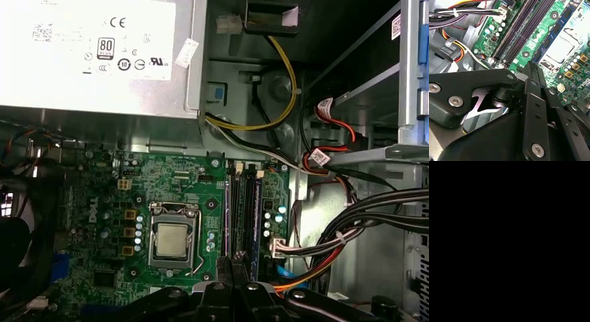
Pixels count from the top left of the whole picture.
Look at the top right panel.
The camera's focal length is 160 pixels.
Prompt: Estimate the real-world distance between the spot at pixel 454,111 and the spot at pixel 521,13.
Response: 20.1 centimetres

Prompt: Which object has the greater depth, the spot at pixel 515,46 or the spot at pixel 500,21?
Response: the spot at pixel 515,46

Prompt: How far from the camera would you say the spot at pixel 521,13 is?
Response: 23.3 centimetres

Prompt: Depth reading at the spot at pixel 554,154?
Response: 7.3 centimetres

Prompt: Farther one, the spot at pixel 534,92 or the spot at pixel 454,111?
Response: the spot at pixel 534,92

